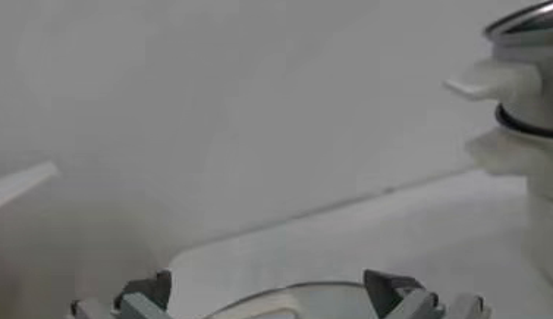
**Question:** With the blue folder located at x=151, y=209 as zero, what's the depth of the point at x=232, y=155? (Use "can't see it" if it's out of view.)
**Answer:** can't see it

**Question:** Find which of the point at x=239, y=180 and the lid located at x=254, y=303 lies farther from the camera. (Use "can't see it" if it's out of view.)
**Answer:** The point at x=239, y=180.

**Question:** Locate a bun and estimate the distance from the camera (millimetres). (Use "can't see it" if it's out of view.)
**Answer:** can't see it

